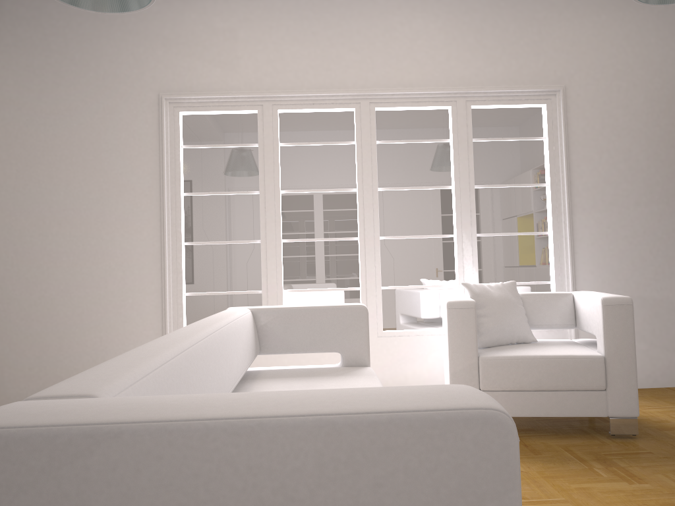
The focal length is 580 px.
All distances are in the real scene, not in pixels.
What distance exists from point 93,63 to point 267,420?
4687 mm

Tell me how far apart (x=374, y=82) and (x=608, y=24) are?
2041 mm

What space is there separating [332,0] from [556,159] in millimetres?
2272

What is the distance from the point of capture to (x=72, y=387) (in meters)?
1.06

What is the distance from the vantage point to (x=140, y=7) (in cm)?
263

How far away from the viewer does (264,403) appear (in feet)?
2.87

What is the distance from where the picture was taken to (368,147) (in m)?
4.80

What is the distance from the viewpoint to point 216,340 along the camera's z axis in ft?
6.73

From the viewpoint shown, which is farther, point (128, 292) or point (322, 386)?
point (128, 292)

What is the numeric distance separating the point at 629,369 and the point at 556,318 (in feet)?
2.30

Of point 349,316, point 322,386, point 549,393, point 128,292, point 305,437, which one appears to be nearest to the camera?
point 305,437

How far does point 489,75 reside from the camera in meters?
4.86

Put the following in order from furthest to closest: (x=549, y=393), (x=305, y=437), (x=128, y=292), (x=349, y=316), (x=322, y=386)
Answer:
(x=128, y=292)
(x=549, y=393)
(x=349, y=316)
(x=322, y=386)
(x=305, y=437)

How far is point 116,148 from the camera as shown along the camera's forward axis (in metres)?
4.73

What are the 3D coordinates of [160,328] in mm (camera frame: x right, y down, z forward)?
(-1413, 700, 4667)

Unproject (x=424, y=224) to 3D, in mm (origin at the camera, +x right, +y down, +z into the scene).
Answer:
(717, -130, 4832)

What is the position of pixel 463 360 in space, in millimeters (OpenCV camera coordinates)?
(767, 733, 3571)

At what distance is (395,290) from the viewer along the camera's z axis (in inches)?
189

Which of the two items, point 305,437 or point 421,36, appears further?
point 421,36

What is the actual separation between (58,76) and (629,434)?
4.86 metres

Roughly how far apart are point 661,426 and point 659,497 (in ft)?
4.10

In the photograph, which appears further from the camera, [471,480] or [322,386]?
[322,386]

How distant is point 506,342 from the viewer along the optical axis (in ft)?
12.9
